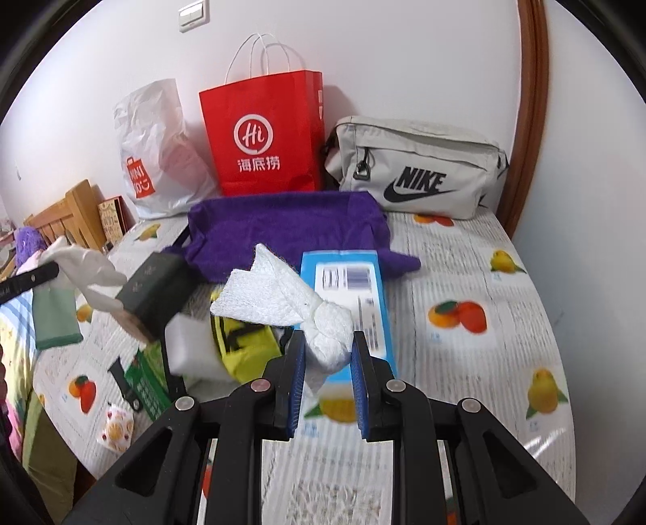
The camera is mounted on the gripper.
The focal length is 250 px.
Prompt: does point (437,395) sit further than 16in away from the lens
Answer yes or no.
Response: no

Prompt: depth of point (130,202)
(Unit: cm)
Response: 68.3cm

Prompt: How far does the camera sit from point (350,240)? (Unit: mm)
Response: 375mm

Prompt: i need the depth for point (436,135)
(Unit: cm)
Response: 37.8cm

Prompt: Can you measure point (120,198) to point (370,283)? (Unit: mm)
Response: 972mm

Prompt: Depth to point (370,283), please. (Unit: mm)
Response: 252mm

